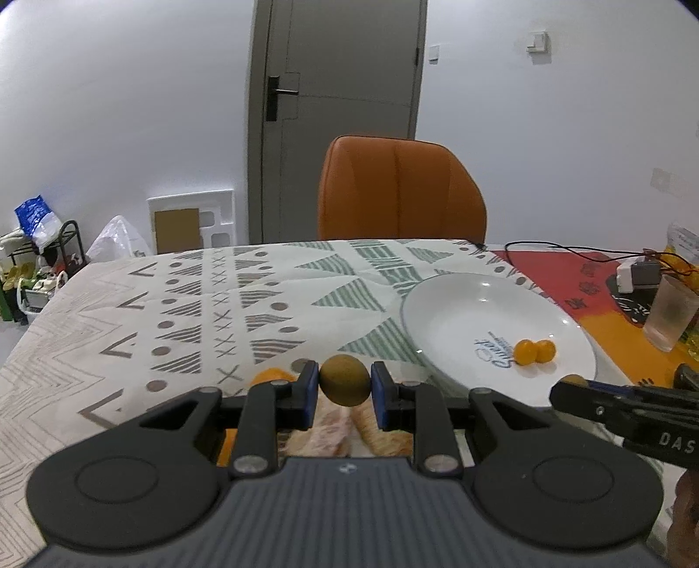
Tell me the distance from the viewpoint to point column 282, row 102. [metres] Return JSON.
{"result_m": 1.364}
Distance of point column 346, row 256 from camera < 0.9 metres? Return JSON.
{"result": true}
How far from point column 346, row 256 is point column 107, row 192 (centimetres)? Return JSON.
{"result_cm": 154.7}
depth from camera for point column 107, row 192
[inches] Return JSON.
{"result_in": 50.4}
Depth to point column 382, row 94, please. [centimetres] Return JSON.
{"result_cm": 146.8}
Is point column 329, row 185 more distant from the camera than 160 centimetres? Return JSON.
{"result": false}
